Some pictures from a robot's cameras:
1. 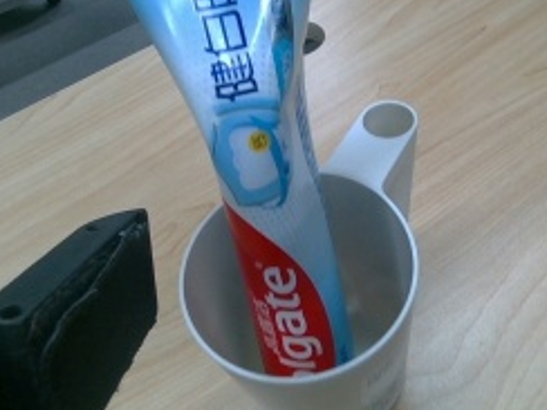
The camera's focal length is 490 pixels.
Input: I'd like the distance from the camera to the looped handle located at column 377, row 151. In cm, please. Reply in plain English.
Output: The picture puts the looped handle located at column 377, row 151 at a depth of 17.2 centimeters.
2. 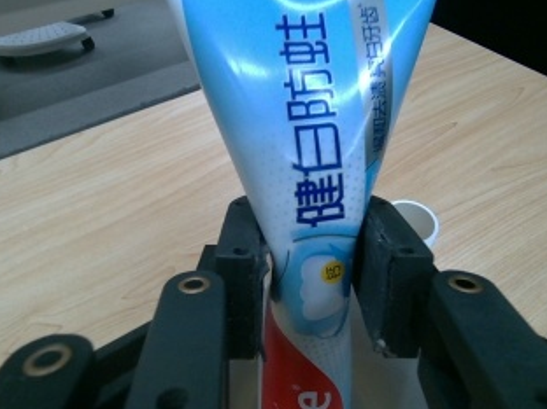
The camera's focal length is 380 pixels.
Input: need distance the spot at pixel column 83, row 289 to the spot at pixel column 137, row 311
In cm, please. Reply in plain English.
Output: The distance from the spot at pixel column 83, row 289 to the spot at pixel column 137, row 311 is 4.3 centimeters.
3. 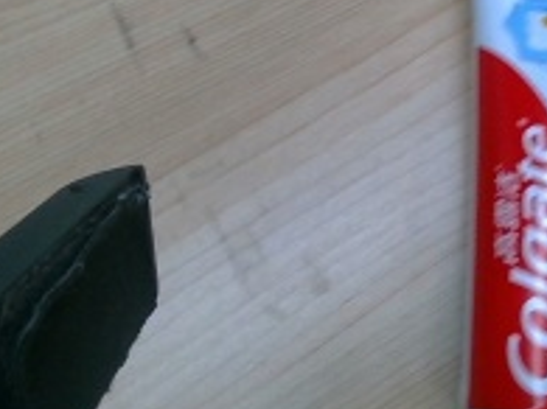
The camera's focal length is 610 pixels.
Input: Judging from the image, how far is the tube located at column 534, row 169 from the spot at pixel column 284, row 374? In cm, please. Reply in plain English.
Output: The distance separating the tube located at column 534, row 169 and the spot at pixel column 284, row 374 is roughly 9.5 centimeters.
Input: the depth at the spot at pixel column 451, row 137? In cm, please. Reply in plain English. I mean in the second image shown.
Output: Measured from the camera, the spot at pixel column 451, row 137 is 32.9 centimeters away.
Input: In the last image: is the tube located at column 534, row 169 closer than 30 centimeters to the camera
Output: yes
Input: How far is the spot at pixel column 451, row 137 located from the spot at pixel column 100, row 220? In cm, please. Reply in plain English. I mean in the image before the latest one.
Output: From the spot at pixel column 451, row 137 to the spot at pixel column 100, row 220 it is 29.5 centimeters.
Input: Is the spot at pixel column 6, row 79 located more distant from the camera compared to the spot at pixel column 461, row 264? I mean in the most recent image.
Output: yes
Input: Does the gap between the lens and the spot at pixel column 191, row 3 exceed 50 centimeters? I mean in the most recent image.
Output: no
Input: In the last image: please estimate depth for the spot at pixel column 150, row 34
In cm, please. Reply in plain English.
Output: Looking through the camera, the spot at pixel column 150, row 34 is about 23.1 centimeters away.
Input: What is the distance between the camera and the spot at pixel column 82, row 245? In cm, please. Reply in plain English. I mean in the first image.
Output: The spot at pixel column 82, row 245 appears at a camera distance of 8.0 centimeters.
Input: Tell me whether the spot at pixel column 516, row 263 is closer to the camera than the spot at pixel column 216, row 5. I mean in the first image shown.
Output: no
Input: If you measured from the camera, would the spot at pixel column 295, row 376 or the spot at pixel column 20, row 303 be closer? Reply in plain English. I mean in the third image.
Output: Of the spot at pixel column 295, row 376 and the spot at pixel column 20, row 303, the camera is closer to the spot at pixel column 20, row 303.
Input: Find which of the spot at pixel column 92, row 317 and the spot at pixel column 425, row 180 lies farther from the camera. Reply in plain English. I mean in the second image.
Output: Between the spot at pixel column 92, row 317 and the spot at pixel column 425, row 180, the more distant from the lens is the spot at pixel column 425, row 180.
